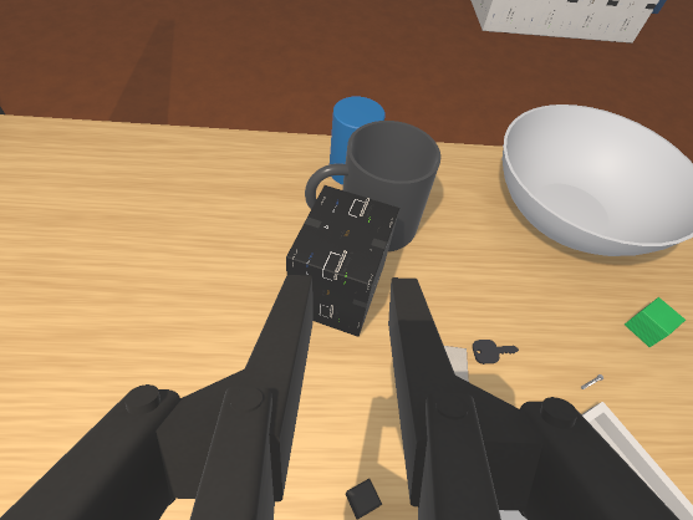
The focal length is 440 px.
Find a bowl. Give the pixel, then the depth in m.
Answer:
(602, 182), 0.496 m

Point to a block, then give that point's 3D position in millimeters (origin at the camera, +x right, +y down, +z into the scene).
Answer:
(363, 499), at (11, 155, 286)

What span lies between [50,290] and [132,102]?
138.6cm

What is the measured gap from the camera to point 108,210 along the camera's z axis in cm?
42.5

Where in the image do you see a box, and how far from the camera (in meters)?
(342,255), 0.315 meters

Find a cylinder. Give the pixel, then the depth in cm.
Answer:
(347, 122), 41.2 cm

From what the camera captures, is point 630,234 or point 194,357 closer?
point 194,357

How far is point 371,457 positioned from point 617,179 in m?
0.406

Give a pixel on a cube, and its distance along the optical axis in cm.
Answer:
[655, 322], 37.5 cm

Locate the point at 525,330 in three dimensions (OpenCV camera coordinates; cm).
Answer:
(15.9, 6.2, 38.9)

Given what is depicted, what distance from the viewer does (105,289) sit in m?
0.376

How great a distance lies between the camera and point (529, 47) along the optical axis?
1995mm

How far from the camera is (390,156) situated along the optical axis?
1.399 feet

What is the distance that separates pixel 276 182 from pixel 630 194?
38.6cm

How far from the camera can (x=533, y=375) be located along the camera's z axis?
0.365 metres

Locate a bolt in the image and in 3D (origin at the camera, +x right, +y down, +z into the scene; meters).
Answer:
(591, 382), at (0.201, 0.101, 0.362)

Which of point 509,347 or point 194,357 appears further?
point 509,347

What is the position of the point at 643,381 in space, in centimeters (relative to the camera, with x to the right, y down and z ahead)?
(25.0, 10.2, 37.1)

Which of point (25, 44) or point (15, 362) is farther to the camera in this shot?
point (25, 44)

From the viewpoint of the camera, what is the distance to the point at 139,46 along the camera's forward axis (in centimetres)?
173.0

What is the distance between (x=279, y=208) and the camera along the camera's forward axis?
1.465 feet

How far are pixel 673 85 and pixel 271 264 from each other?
2.262 meters

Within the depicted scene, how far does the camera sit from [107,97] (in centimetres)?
152.8
